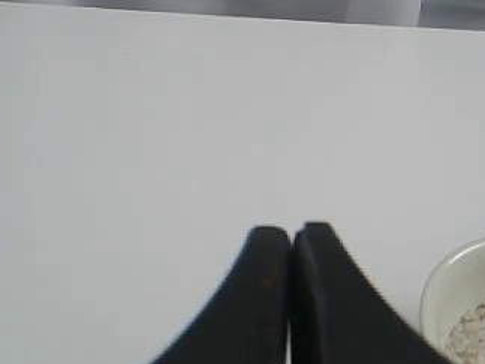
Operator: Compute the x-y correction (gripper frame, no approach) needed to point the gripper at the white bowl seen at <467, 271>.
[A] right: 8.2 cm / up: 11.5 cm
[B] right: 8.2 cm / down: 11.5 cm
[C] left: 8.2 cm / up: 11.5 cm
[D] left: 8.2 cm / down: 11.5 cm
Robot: [B]
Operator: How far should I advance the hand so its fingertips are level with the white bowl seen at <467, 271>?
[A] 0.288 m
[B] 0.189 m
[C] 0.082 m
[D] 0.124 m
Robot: [B]
